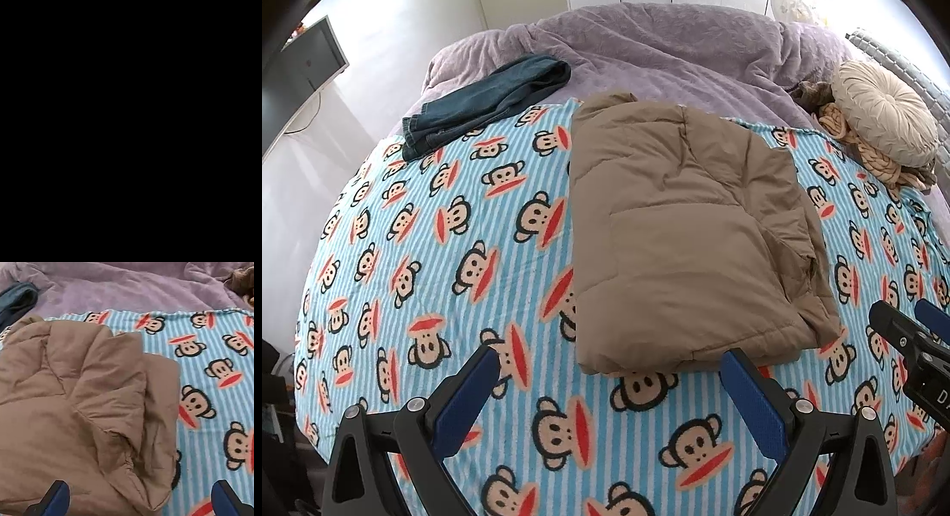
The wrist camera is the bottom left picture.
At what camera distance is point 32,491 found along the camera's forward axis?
18.5 centimetres

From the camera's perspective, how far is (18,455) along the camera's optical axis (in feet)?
0.666

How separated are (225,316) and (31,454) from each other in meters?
0.539

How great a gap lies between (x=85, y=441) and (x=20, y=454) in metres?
0.075

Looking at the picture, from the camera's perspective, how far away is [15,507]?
0.595ft

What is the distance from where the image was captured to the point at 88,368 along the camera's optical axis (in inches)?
10.67

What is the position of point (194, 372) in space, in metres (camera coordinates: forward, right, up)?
(0.402, 0.130, 0.034)

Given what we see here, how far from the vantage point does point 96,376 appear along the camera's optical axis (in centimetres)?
25.8

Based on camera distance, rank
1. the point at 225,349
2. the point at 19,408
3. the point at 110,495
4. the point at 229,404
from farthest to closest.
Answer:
1. the point at 225,349
2. the point at 229,404
3. the point at 19,408
4. the point at 110,495

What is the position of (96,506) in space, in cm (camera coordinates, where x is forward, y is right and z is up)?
(18.7, -3.2, -11.4)

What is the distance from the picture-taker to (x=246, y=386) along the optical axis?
36.9cm

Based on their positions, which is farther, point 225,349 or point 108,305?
point 108,305

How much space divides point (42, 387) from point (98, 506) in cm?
16.2

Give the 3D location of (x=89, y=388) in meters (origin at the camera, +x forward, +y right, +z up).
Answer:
(0.253, -0.044, 0.001)

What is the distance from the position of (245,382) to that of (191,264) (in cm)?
53.1

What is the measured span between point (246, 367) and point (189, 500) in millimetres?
298

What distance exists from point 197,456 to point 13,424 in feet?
0.837

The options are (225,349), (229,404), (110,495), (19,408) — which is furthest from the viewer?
(225,349)

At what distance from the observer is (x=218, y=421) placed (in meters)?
0.328

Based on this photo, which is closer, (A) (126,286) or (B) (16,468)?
(B) (16,468)

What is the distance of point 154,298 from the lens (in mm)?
609

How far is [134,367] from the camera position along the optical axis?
26.6 centimetres

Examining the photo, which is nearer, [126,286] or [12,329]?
[12,329]
